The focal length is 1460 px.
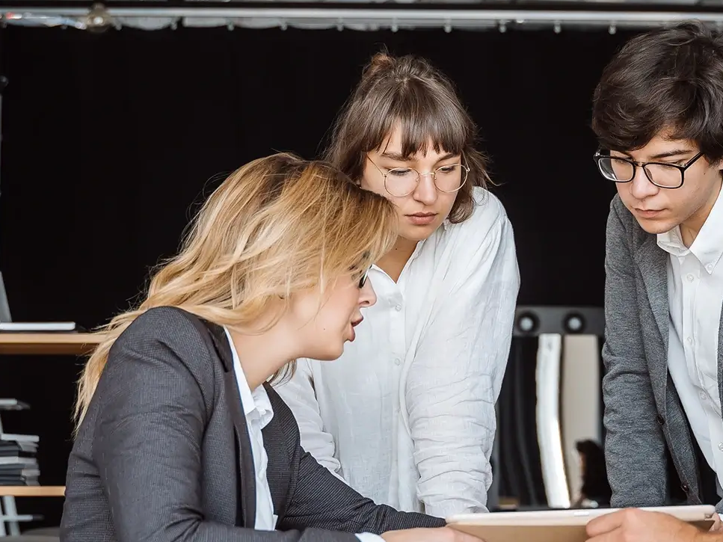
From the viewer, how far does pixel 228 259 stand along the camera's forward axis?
5.58 ft

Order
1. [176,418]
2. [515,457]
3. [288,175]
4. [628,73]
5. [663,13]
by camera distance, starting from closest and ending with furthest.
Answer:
[176,418]
[288,175]
[628,73]
[515,457]
[663,13]

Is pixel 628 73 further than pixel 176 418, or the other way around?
pixel 628 73

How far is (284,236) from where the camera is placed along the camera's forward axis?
170 cm

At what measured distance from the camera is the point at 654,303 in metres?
2.30

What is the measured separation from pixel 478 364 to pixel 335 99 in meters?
5.85

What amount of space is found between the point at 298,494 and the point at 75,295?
619 centimetres

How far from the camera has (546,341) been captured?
650cm

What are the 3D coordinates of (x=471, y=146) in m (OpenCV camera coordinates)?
(0.19, -0.21, 2.48)

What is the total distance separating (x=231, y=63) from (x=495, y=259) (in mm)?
5824

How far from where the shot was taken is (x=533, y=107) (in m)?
8.16

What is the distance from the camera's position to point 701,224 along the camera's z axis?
217 centimetres

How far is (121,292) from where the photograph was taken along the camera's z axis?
7.95 m

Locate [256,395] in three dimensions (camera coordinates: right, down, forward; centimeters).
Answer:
(-13, 15, 180)

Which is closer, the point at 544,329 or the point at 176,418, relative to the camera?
the point at 176,418

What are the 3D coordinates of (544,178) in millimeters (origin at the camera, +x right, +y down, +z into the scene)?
(1018, -515, 8091)

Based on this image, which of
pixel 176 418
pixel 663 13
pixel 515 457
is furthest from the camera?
pixel 663 13

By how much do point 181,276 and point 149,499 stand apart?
37cm

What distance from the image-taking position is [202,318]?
167cm

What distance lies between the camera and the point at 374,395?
2.42 metres

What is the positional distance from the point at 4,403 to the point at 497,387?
3287 mm

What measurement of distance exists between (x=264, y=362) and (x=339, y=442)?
28.9 inches

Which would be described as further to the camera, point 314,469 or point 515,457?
point 515,457
